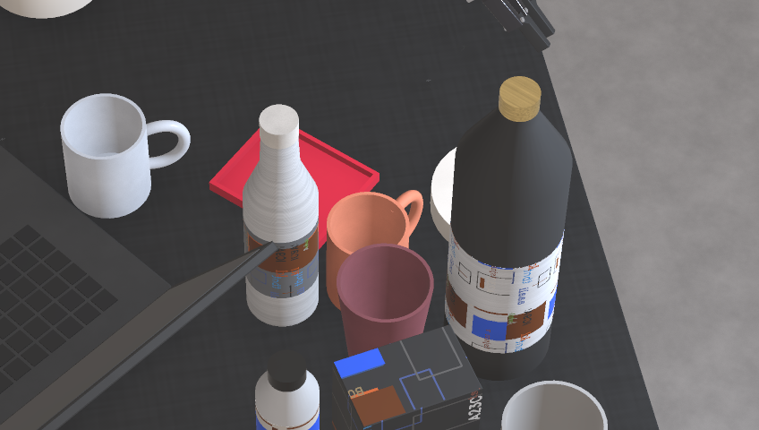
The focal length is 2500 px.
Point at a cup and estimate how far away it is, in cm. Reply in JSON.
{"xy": [383, 296], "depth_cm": 201.3}
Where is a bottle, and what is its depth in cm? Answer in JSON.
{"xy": [507, 234], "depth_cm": 187.0}
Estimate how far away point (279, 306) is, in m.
2.034
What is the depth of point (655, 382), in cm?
315.6
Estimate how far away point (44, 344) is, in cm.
202.5
